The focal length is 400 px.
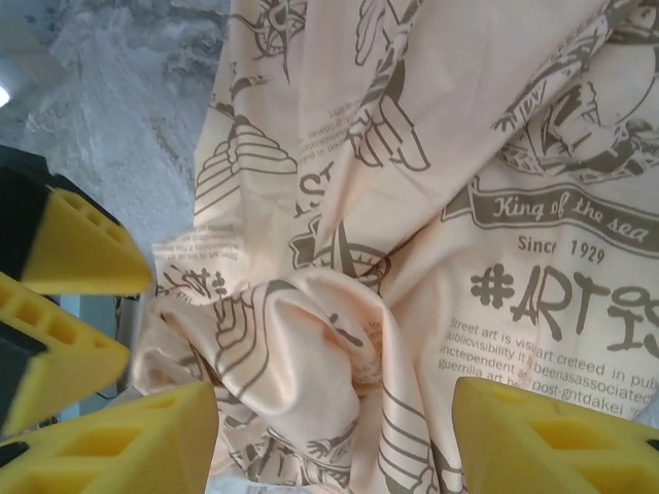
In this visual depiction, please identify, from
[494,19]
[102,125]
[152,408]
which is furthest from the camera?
[102,125]

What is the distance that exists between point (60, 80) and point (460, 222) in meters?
0.57

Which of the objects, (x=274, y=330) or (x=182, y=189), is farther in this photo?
(x=182, y=189)

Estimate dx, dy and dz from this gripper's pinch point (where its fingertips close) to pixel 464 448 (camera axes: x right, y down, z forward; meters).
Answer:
(0.028, 0.008, -0.006)

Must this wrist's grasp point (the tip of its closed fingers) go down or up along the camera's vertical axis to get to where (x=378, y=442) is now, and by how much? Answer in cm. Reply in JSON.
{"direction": "down", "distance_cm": 6.0}

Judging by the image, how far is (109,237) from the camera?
201 mm

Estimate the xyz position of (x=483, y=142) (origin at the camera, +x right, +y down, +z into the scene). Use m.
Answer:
(0.075, -0.052, 0.197)

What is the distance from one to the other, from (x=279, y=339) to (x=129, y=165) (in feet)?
1.09

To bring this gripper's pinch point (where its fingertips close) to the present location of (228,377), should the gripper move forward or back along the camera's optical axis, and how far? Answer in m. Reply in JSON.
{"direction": "forward", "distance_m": 0.070}

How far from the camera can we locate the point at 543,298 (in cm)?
18.2

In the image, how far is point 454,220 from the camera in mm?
198

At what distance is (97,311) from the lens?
0.32 metres

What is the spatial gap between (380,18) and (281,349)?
21.1 centimetres

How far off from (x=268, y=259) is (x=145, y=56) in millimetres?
306

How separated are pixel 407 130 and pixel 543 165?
0.07m

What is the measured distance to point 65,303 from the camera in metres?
0.31

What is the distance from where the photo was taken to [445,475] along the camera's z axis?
0.627ft

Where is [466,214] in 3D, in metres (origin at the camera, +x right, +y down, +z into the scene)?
(0.067, -0.016, 0.198)

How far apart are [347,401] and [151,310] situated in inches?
3.66

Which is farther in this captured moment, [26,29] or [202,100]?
[26,29]

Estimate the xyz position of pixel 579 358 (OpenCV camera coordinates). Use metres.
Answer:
(0.112, 0.050, 0.180)

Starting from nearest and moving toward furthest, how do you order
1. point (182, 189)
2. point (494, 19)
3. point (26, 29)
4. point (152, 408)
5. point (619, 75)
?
point (152, 408), point (619, 75), point (494, 19), point (182, 189), point (26, 29)

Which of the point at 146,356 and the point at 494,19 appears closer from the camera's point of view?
the point at 146,356

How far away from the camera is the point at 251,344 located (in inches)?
6.64

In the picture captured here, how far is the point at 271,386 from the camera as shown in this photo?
0.16 m

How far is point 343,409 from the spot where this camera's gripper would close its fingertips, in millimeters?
85

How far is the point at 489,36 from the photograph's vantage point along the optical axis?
217 millimetres
